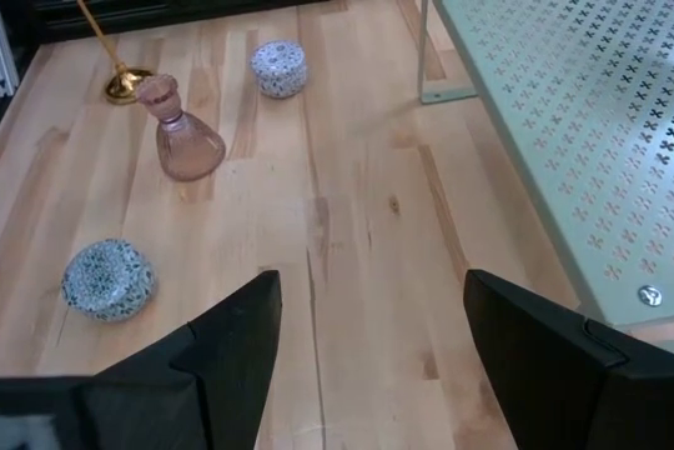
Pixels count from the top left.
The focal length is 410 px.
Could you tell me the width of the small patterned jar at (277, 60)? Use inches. 2.2
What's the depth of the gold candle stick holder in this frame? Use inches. 19.7
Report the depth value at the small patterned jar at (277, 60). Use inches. 17.4
